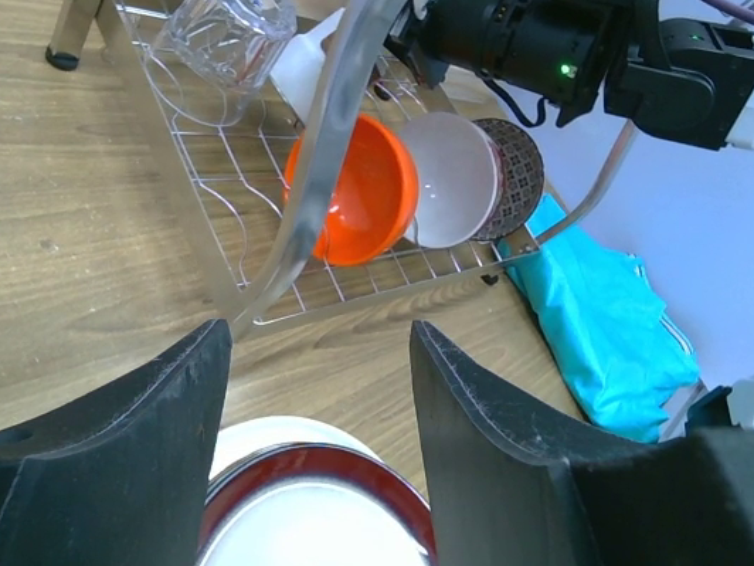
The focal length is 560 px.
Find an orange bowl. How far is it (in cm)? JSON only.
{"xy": [374, 197], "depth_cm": 41.4}
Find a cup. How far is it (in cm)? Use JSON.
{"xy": [214, 53], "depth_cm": 36.7}
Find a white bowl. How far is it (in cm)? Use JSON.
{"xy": [457, 159], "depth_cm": 45.6}
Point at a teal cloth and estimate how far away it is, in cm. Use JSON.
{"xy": [624, 358], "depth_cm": 65.6}
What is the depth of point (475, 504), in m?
0.076
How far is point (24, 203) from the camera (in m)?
0.352
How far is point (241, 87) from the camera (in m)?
0.393
